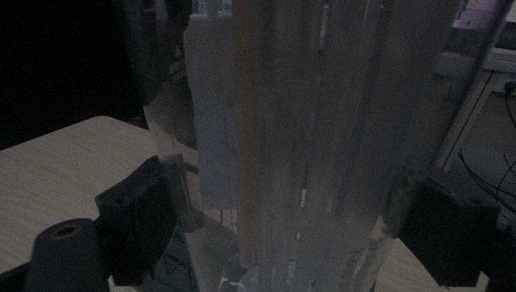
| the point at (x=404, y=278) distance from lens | 30.0 centimeters |
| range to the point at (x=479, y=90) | 120.6 centimeters |
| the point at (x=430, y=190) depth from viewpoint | 7.3 centimeters |
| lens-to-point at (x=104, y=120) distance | 58.8 centimeters |
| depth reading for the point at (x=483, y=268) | 6.5 centimeters |
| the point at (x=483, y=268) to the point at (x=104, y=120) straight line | 66.1 centimeters |
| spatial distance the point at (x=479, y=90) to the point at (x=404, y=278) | 129.7 centimeters |
